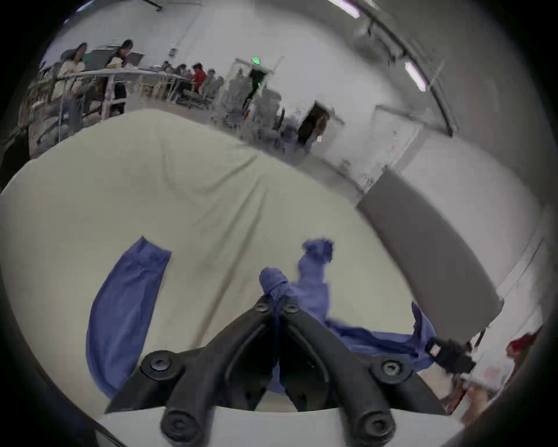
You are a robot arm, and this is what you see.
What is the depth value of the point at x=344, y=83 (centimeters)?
Somewhere near 465.9 centimeters.

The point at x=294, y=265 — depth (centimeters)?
Approximately 47.3 centimeters.

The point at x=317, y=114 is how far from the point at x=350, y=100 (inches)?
62.8 inches

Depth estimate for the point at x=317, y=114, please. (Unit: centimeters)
561.0 centimeters, roughly.

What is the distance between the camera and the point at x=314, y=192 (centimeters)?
107.3 centimeters, roughly.

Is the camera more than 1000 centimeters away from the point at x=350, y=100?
no

